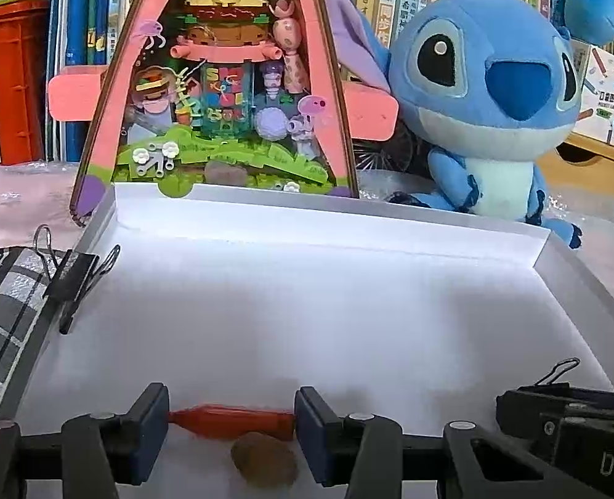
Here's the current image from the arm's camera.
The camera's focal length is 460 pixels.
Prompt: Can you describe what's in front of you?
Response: I see a white tray with a red object and a brown lump near my gripper, with a pink toy playset and a blue plush toy behind it.

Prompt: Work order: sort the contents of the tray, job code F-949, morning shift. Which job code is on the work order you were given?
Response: F-949

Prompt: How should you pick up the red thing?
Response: Close the jaws gently around it.

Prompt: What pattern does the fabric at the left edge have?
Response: It has a dark and light checked pattern.

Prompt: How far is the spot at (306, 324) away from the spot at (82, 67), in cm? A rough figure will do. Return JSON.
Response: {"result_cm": 23}

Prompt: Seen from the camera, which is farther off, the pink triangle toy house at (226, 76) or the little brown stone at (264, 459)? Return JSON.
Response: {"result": "pink triangle toy house"}

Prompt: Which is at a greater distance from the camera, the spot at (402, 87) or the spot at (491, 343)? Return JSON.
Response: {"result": "spot at (402, 87)"}

